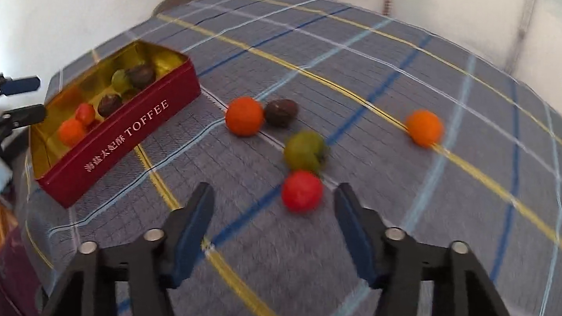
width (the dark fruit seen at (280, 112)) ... 3.3 cm
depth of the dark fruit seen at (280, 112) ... 23.2 cm
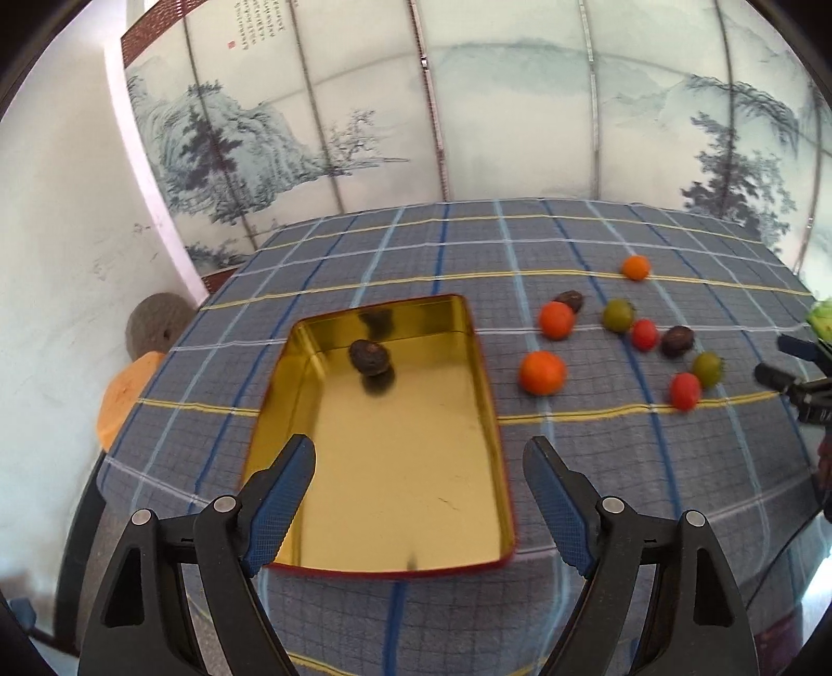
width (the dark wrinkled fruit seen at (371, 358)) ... 3.6 cm
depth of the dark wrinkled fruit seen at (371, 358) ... 28.5 cm
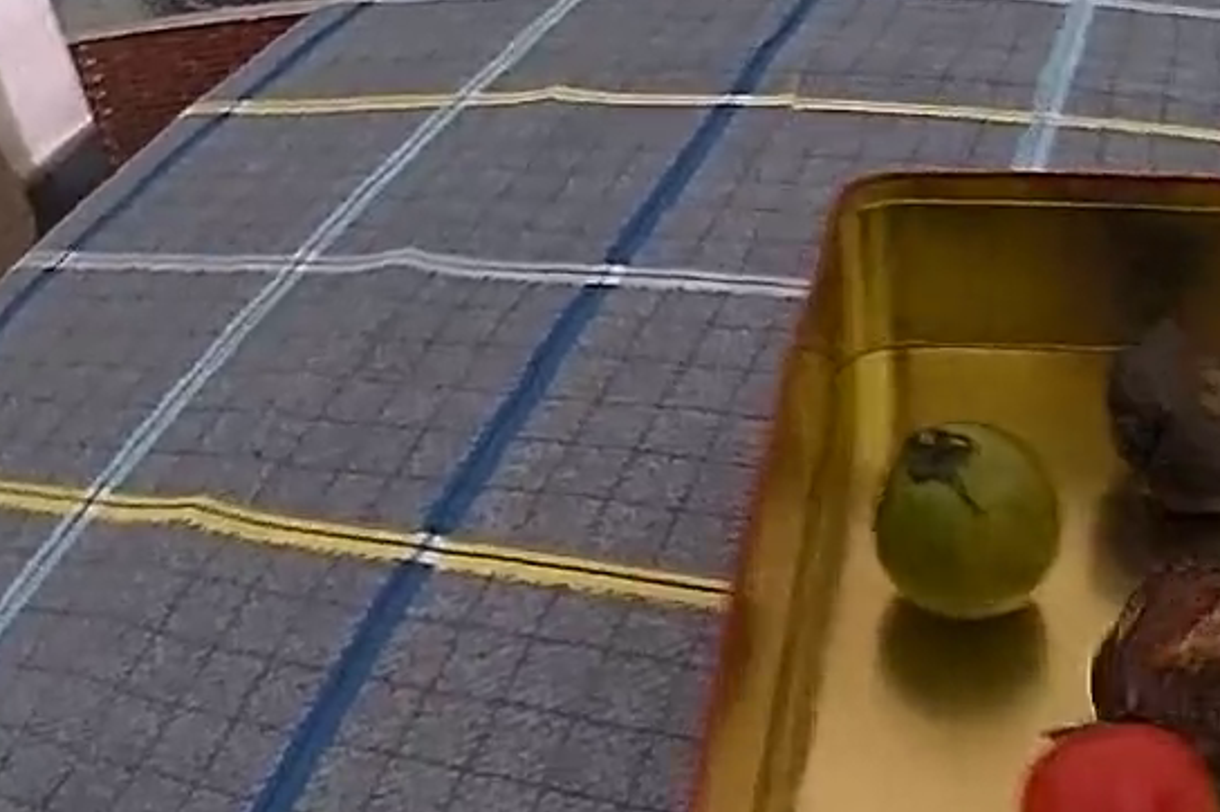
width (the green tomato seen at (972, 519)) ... 3.3 cm
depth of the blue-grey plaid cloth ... 29.0 cm
